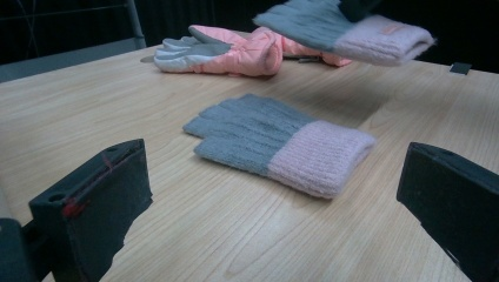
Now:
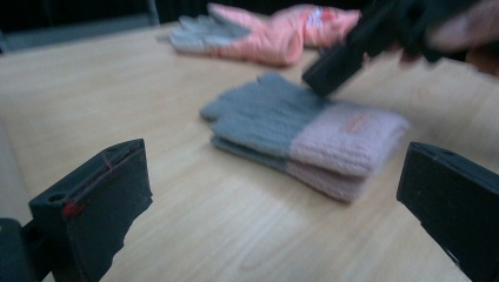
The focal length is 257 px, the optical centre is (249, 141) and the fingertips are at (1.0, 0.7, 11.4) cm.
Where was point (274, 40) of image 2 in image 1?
[254, 54]
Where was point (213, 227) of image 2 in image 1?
[199, 236]
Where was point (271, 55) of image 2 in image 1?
[252, 68]
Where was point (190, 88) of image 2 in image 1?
[174, 105]
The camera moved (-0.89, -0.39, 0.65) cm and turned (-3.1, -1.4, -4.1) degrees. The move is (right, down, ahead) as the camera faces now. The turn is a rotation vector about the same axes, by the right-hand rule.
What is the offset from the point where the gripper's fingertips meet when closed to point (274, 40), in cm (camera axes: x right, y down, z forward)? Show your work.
Same point in image 1: (254, 54)
Lens distortion: small
Corrected for the turn = (254, 54) rotated by (3.1, 1.4, 4.1) degrees = (267, 39)
Shift in x = 267 - 274 = -7 px, too small to triangulate
Depth by eye ≈ 32.0 cm
Right of the camera ≈ 3.2 cm
Down from the camera ≈ -12.7 cm
From the fingertips = (right, down, depth) - fingertips = (3.2, -12.7, 32.0) - (1.0, 0.7, 11.4) = (2.2, -13.4, 20.6) cm
If I closed now, would that point be between the fingertips? no
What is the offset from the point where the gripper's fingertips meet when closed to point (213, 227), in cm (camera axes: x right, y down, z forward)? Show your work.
Same point in image 1: (199, 236)
Lens distortion: small
Corrected for the turn = (199, 236) rotated by (3.1, 1.4, 4.1) degrees = (200, 217)
Shift in x = 200 - 213 = -13 px
Pixels from centre = 200 - 249 = -49 px
Depth = (focal length × move right - pixels from centre × move ahead) / shift = (257 × (-0.89) - (-49) × 0.65) / (-13) = (-228.73 - (-31.85)) / (-13) = -196.88 / (-13) = 15.1 cm
Right of the camera = (x - centre x) × depth / focal length = (213 - 249) × 15.1 / 257 = -2.1 cm
Down from the camera = (y - centre y) × depth / focal length = (227 - 141) × 15.1 / 257 = 5.1 cm
From the fingertips = (right, down, depth) - fingertips = (-2.1, 5.1, 15.1) - (1.0, 0.7, 11.4) = (-3.1, 4.4, 3.7) cm
If I closed now, would that point be between the fingertips? no
